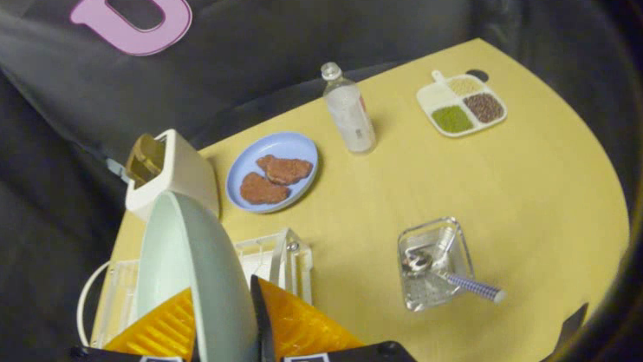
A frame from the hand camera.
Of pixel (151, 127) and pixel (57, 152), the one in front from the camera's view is pixel (57, 152).
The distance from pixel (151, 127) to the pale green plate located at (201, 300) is 38.8 inches.
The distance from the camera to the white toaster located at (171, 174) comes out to 18.0 inches.
